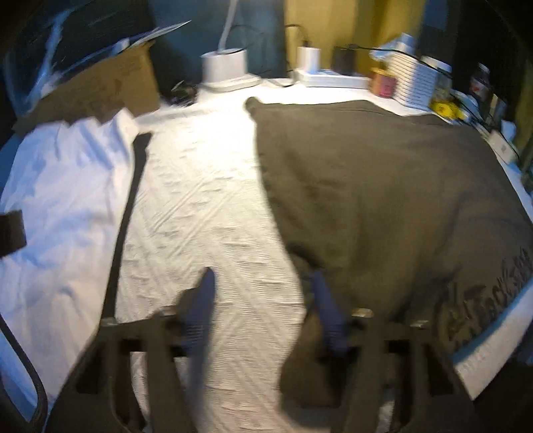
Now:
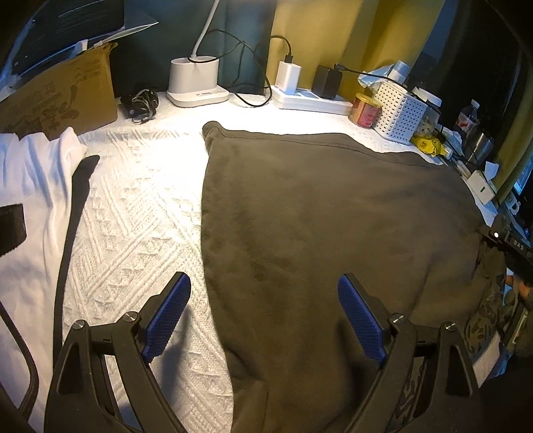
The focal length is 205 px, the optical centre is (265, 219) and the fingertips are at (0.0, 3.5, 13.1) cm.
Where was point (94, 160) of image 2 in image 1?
[147, 136]
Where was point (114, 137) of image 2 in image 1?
[162, 118]
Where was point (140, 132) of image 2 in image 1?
[187, 111]
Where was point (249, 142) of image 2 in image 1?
[286, 111]
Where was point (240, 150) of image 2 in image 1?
[279, 118]
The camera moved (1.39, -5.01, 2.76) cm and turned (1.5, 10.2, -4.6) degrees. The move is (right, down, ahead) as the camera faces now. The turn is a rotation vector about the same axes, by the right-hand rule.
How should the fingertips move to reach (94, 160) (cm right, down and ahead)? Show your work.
Match in image 1: (147, 136)
Lens distortion: too large to triangulate
Estimated depth ≈ 16.8 cm
Right of the camera ≈ -19.8 cm
Down from the camera ≈ -6.8 cm
Offset = (right, down, depth) − fingertips = (-19.8, -6.8, 16.8) − (0.0, 3.5, 13.1) = (-19.8, -10.3, 3.7) cm
Would the fingertips close on that exact spot? no
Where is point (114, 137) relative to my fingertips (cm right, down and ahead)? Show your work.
Match in image 1: (162, 118)
Lens distortion: too large to triangulate
Estimated depth ≈ 19.6 cm
Right of the camera ≈ -19.5 cm
Down from the camera ≈ -10.6 cm
Offset = (right, down, depth) − fingertips = (-19.5, -10.6, 19.6) − (0.0, 3.5, 13.1) = (-19.5, -14.1, 6.5) cm
Would the fingertips close on that exact spot? no
